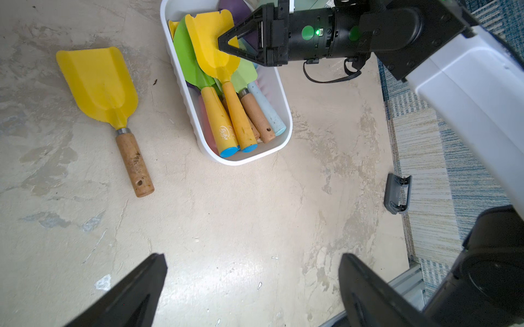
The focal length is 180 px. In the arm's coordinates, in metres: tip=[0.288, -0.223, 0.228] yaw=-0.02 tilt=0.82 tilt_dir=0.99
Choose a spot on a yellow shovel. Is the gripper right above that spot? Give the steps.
Yellow shovel: at (210, 36)
Where the gripper would land: (184, 220)
Gap right in the image: about 0.007 m
Gap up in the image: about 0.244 m
Image right, in the arm's axes = (cos(yaw), sin(yaw)) = (cos(-0.02), sin(-0.02)) = (1.000, -0.020)
Image up, in the arm's axes = (-sin(yaw), cos(yaw)) = (0.020, 1.000)
Move = gap right * image right + gap up * image up = 0.007 * (1.000, -0.020) + 0.244 * (0.020, 1.000) = (0.012, 0.244) m
Target = tip + move = (0.288, -0.223) + (0.012, 0.244) = (0.300, 0.021) m
Length of the move = sqrt(0.012^2 + 0.244^2) = 0.244 m
Lined up (within 0.02 m)? 0.244 >= 0.02, so no
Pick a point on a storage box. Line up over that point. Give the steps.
Storage box: at (254, 155)
Where the gripper would land: (184, 220)
Gap right in the image: about 0.082 m
Gap up in the image: about 0.090 m
Image right, in the arm's axes = (cos(yaw), sin(yaw)) = (cos(-0.02), sin(-0.02)) = (1.000, -0.020)
Image up, in the arm's axes = (-sin(yaw), cos(yaw)) = (0.020, 1.000)
Move = gap right * image right + gap up * image up = 0.082 * (1.000, -0.020) + 0.090 * (0.020, 1.000) = (0.084, 0.088) m
Target = tip + move = (0.288, -0.223) + (0.084, 0.088) = (0.372, -0.135) m
Length of the move = sqrt(0.084^2 + 0.088^2) = 0.122 m
Already lined up (within 0.02 m)? 0.122 >= 0.02, so no
